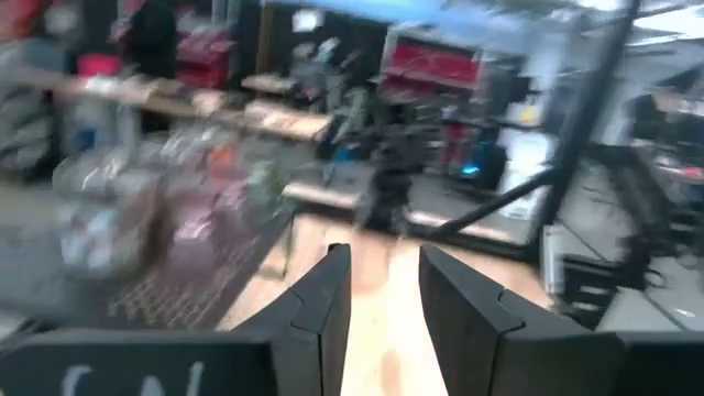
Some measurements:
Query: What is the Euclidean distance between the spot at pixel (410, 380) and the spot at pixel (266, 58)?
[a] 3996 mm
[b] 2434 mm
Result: [a] 3996 mm
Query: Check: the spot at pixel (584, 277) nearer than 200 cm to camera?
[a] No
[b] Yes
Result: [b] Yes
